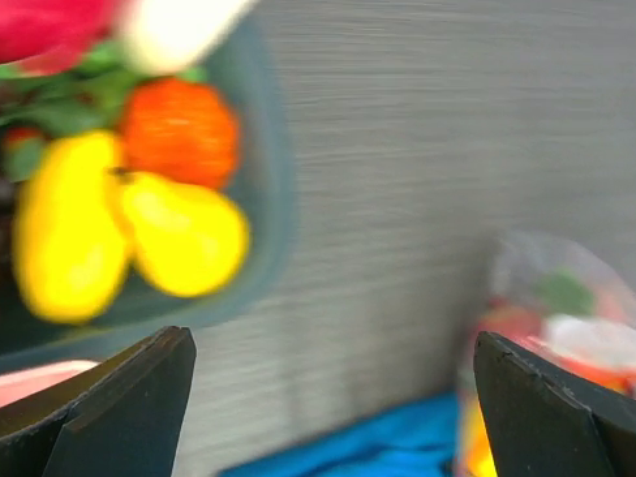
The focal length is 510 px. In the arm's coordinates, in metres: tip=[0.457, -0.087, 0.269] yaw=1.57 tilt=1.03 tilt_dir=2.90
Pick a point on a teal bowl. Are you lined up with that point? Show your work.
Teal bowl: pixel (63, 342)
Going straight down, the gripper lands at: (210, 335)
Error right in the picture ≈ -0.094 m
Error up in the picture ≈ -0.004 m
Picture right, in the arm's axes = (cos(yaw), sin(yaw)) = (cos(1.57), sin(1.57)) = (0.001, 1.000)
Picture up, in the arm's axes = (-sin(yaw), cos(yaw)) = (-1.000, 0.001)
Move = error right * picture right + error up * picture up = -0.094 * (0.001, 1.000) + (-0.004) * (-1.000, 0.001) = (0.004, -0.094) m
Target = tip + move = (0.457, -0.087) + (0.004, -0.094) = (0.461, -0.181) m
Distance to move = sqrt(0.004^2 + (-0.094)^2) = 0.094 m
Lined up (within 0.02 m)? 0.094 >= 0.02, so no
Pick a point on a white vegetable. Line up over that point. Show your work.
White vegetable: pixel (184, 5)
Going straight down, the gripper lands at: (210, 335)
Error right in the picture ≈ -0.036 m
Error up in the picture ≈ 0.185 m
Picture right, in the arm's axes = (cos(yaw), sin(yaw)) = (cos(1.57), sin(1.57)) = (0.001, 1.000)
Picture up, in the arm's axes = (-sin(yaw), cos(yaw)) = (-1.000, 0.001)
Move = error right * picture right + error up * picture up = -0.036 * (0.001, 1.000) + 0.185 * (-1.000, 0.001) = (-0.185, -0.036) m
Target = tip + move = (0.457, -0.087) + (-0.185, -0.036) = (0.272, -0.123) m
Distance to move = sqrt((-0.185)^2 + (-0.036)^2) = 0.188 m
Lined up before moving (within 0.02 m)? 0.188 >= 0.02, so no
